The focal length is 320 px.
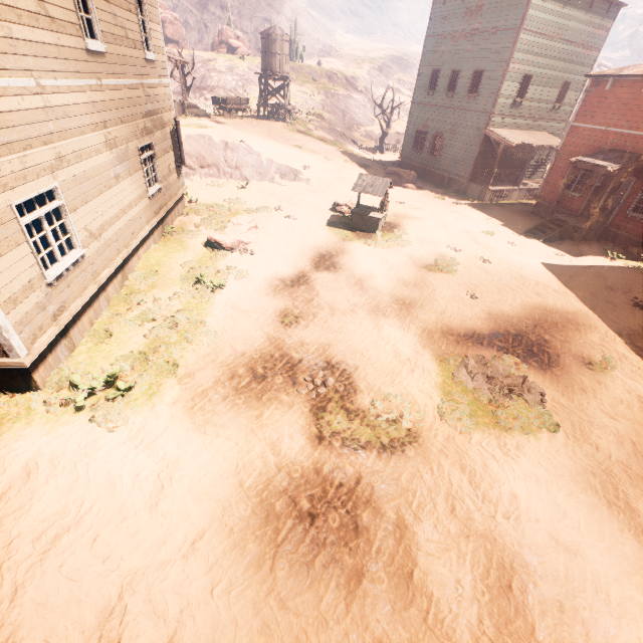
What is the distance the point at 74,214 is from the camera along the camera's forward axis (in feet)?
23.7

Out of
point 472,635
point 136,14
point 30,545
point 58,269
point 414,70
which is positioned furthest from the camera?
point 414,70

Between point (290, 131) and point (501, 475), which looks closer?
point (501, 475)

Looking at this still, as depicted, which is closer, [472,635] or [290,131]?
[472,635]

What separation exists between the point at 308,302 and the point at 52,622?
7.98 m

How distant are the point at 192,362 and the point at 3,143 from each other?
16.4ft

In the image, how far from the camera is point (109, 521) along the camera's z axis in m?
4.77

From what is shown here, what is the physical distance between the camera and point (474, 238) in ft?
51.8

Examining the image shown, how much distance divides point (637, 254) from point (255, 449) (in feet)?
62.2

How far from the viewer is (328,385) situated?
7270 millimetres

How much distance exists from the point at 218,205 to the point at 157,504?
14.5m

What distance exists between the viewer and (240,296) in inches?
391

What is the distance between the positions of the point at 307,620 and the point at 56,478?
14.5ft

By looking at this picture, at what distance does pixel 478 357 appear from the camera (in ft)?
26.8

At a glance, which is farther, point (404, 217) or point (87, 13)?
point (404, 217)

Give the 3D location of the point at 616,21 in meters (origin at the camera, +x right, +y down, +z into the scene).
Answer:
(72.06, -73.28, 78.56)

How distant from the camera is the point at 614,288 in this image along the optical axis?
12.6 meters

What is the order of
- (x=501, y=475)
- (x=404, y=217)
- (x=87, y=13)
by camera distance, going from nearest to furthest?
(x=501, y=475) → (x=87, y=13) → (x=404, y=217)

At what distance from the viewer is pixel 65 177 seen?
6.89m

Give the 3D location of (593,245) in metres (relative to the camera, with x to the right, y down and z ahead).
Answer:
(13.39, -3.74, 15.84)

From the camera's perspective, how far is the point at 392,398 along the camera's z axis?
7191mm

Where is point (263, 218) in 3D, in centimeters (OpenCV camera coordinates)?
(-281, -500, 1562)

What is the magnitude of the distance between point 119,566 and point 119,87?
446 inches
